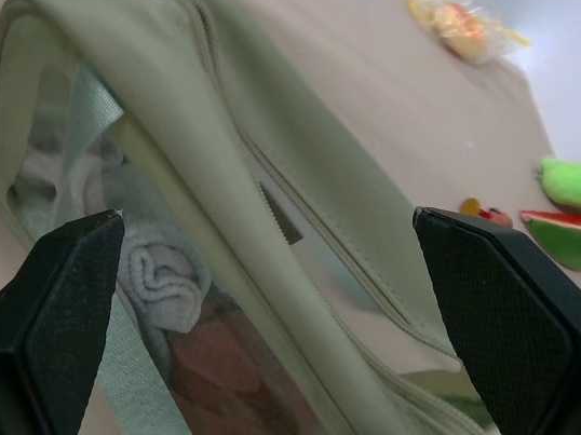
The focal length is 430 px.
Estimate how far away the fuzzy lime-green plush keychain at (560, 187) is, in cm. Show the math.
Actual span ~ 5.6 cm
Edges: (560, 160), (560, 204)
Span in pixels = 204 - 160 = 44 px
Distance from the camera = focal length * actual span / span in pixels = 430 * 5.6 / 44 = 54.7 cm
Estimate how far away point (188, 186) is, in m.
0.118
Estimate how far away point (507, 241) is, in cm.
7.4
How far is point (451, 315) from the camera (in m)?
0.088
